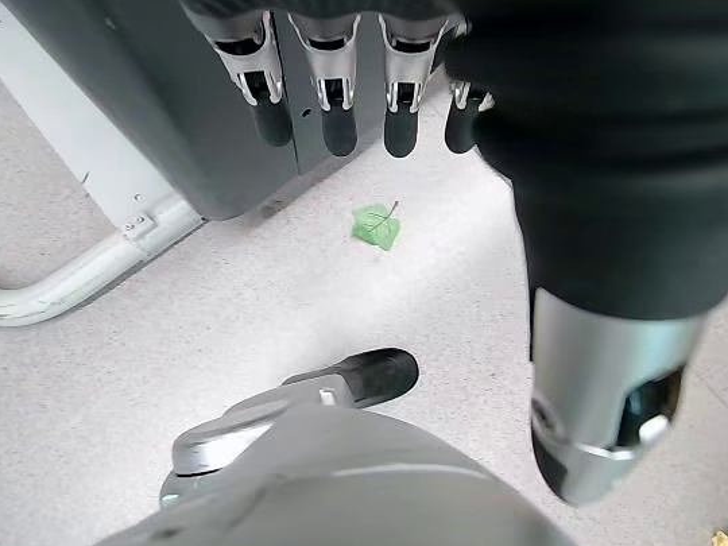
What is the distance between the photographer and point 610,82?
0.047 m

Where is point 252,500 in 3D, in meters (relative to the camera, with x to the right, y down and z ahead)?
(-0.041, 0.085, 0.160)

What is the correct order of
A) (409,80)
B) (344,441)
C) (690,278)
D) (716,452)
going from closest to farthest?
(690,278)
(409,80)
(344,441)
(716,452)

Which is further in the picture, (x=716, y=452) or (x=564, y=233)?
(x=716, y=452)

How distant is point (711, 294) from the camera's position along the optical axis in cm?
5.8

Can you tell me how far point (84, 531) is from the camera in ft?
1.765

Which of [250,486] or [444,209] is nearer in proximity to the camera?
[250,486]

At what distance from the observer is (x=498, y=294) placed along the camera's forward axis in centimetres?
61.8

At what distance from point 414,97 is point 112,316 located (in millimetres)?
582

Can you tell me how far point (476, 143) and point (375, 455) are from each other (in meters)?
0.169

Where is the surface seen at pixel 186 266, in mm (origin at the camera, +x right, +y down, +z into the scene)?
(-252, -9, 625)

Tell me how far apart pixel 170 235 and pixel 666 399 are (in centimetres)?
63.1

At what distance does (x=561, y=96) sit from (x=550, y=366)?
0.047 m

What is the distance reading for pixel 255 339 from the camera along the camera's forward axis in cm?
59.9

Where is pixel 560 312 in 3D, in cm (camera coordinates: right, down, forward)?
(3.3, 0.7, 6.9)

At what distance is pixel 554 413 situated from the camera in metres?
0.079

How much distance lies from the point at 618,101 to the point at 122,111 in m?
0.386

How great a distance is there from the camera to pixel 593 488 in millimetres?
83

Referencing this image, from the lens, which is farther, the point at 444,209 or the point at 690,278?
the point at 444,209

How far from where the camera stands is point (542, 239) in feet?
0.213

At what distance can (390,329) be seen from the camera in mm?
603

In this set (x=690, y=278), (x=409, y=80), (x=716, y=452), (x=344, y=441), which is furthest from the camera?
(x=716, y=452)

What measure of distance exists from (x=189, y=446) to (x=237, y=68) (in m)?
0.228
